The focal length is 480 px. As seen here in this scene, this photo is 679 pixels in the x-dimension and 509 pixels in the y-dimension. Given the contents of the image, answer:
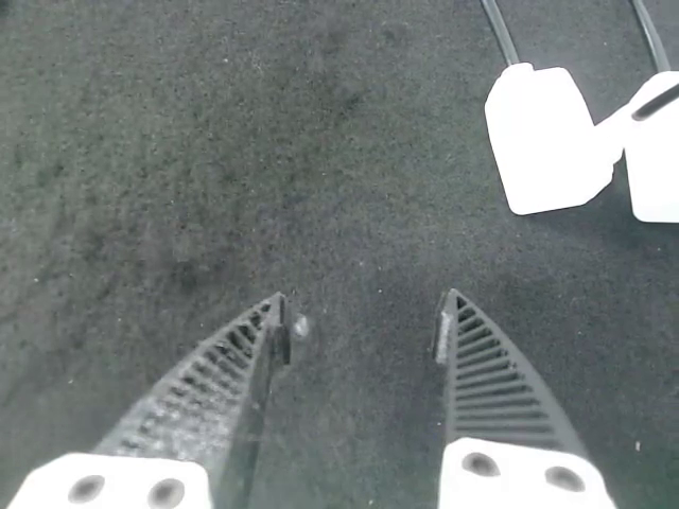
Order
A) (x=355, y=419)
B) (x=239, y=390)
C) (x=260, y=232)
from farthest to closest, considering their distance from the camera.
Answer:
(x=260, y=232) → (x=355, y=419) → (x=239, y=390)

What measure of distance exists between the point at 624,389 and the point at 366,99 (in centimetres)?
13.7

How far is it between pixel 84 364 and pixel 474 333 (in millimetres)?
136

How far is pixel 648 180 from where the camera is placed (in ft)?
0.534

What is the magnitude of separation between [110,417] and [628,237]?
0.188m

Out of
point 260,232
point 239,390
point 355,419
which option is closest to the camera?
point 239,390

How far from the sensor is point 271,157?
190 mm

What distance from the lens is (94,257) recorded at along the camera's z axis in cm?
18.4

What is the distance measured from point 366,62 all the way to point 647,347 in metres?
0.146

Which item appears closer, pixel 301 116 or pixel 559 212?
pixel 559 212

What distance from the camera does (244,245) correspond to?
0.588 ft

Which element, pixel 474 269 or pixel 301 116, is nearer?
pixel 474 269

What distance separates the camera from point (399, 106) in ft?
0.630

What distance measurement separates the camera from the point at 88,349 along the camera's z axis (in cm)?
17.3

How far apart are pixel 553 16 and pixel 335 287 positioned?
144 mm

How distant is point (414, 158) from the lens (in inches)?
7.25

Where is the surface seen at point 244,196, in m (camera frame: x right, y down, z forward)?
(-0.034, -0.019, 0.186)

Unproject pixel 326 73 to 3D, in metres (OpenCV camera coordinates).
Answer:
(-0.003, -0.072, 0.200)

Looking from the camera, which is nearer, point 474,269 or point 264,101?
point 474,269

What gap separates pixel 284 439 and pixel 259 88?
136 mm

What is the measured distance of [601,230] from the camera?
16.9cm

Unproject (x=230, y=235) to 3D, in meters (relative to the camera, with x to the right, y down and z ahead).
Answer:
(-0.039, -0.004, 0.181)

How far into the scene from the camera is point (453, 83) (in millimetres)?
193
